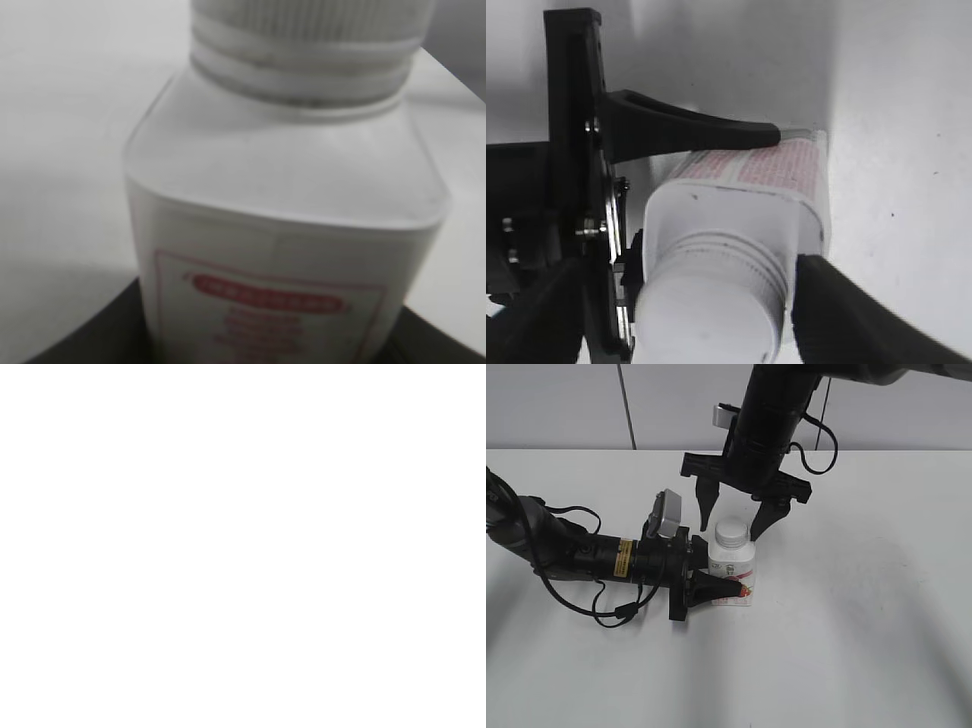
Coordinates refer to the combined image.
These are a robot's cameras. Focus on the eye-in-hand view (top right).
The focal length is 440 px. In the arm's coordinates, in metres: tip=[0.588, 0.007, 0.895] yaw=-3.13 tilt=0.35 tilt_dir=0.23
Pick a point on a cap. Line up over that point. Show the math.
Cap: pixel (711, 326)
Where the gripper would land: (689, 289)
Offset right in the picture ≈ 0.011 m
Offset up in the picture ≈ 0.004 m
Picture right, in the arm's axes = (cos(yaw), sin(yaw)) = (cos(-3.13), sin(-3.13)) = (-1.000, -0.012)
Picture up, in the arm's axes = (-sin(yaw), cos(yaw)) = (0.012, -1.000)
Move = offset right × picture right + offset up × picture up = 0.011 × (-1.000, -0.012) + 0.004 × (0.012, -1.000) = (-0.011, -0.004) m
Target = tip + move = (0.588, 0.007) + (-0.011, -0.004) = (0.577, 0.003) m
Length of the move = √((-0.011)² + (-0.004)²) = 0.012 m
Already lined up (within 0.02 m)? 0.012 < 0.02, so yes
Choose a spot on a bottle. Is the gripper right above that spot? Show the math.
Bottle: pixel (749, 191)
Where the gripper would land: (689, 289)
Offset right in the picture ≈ 0.011 m
Offset up in the picture ≈ 0.023 m
Picture right, in the arm's axes = (cos(yaw), sin(yaw)) = (cos(-3.13), sin(-3.13)) = (-1.000, -0.012)
Picture up, in the arm's axes = (-sin(yaw), cos(yaw)) = (0.012, -1.000)
Move = offset right × picture right + offset up × picture up = 0.011 × (-1.000, -0.012) + 0.023 × (0.012, -1.000) = (-0.011, -0.023) m
Target = tip + move = (0.588, 0.007) + (-0.011, -0.023) = (0.577, -0.016) m
Length of the move = √((-0.011)² + (-0.023)²) = 0.025 m
Lined up (within 0.02 m)? 0.025 ≥ 0.02, so no
